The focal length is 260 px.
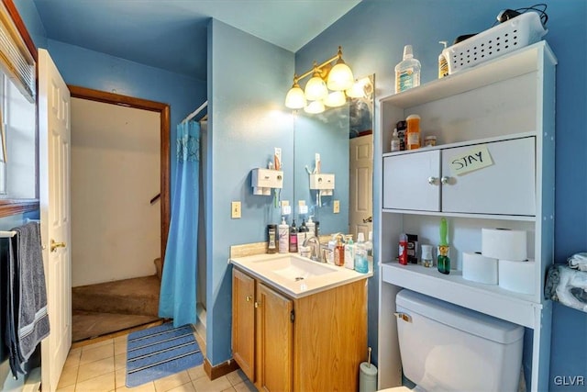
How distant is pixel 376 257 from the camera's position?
4.99ft

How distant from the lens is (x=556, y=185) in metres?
0.92

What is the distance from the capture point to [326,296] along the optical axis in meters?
1.31

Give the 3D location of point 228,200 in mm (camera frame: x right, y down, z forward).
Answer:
(-454, 32, 1820)

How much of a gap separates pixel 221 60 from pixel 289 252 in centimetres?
144

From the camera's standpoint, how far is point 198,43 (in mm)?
2086

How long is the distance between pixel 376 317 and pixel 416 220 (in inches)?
24.0

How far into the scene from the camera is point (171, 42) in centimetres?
207

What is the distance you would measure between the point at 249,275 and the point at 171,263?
1.20 meters

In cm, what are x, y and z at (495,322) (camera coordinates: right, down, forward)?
(74, 46, 94)

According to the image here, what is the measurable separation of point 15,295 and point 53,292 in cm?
50

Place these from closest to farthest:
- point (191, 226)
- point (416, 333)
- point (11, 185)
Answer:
point (416, 333)
point (11, 185)
point (191, 226)

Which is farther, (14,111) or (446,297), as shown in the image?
(14,111)

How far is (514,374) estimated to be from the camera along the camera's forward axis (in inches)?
36.4

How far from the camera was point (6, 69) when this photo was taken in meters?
1.20

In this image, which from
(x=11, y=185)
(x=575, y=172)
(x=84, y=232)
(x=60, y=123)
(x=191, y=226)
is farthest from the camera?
(x=84, y=232)

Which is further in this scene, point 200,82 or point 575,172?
point 200,82

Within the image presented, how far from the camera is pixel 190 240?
2.37 m

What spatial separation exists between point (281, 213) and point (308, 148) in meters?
0.56

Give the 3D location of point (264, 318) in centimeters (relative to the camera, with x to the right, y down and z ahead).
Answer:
(-16, 68, 144)

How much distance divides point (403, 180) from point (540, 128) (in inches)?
19.1

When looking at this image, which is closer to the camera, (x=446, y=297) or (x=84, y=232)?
(x=446, y=297)

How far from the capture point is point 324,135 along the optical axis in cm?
193
